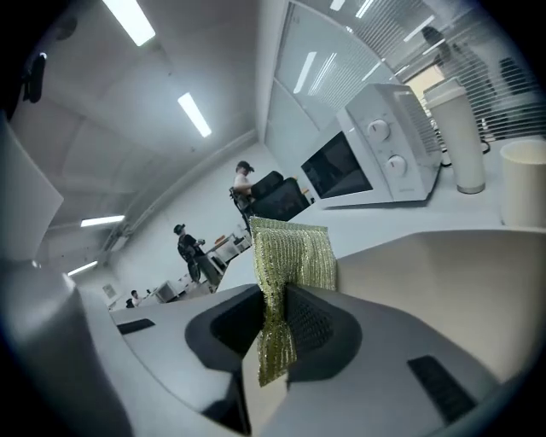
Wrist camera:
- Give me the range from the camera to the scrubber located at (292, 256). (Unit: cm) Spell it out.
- eleven centimetres
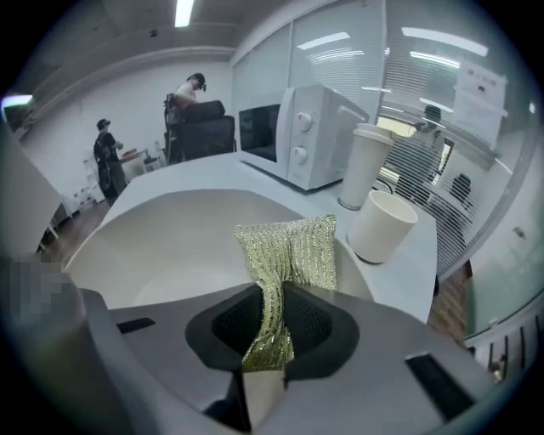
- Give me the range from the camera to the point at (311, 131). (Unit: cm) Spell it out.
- twenty-three centimetres
